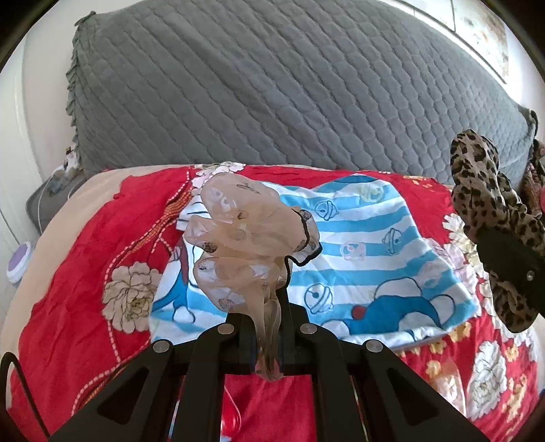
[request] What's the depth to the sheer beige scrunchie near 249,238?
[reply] Approximately 8.1 centimetres.
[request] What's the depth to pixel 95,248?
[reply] Approximately 23.4 centimetres.
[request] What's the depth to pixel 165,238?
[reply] Approximately 26.5 centimetres.
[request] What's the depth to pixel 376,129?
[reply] Approximately 44.8 centimetres.
